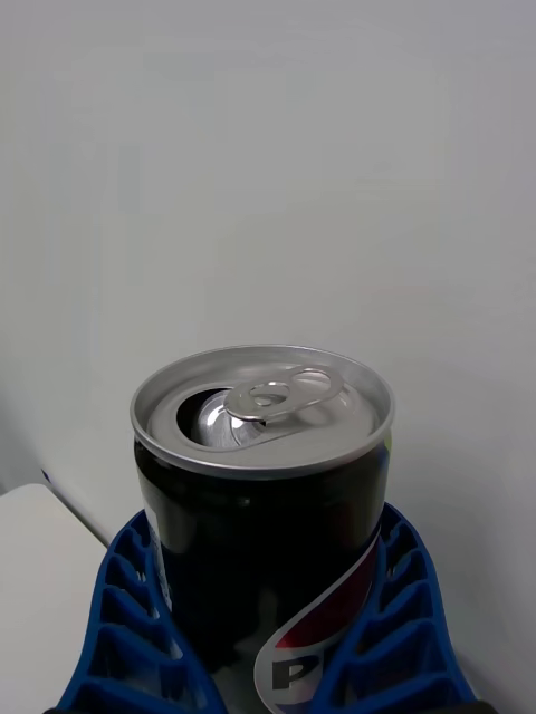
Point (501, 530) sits 16.6 centimetres from the camera.
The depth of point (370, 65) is 14.0 centimetres.
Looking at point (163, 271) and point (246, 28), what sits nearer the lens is point (246, 28).
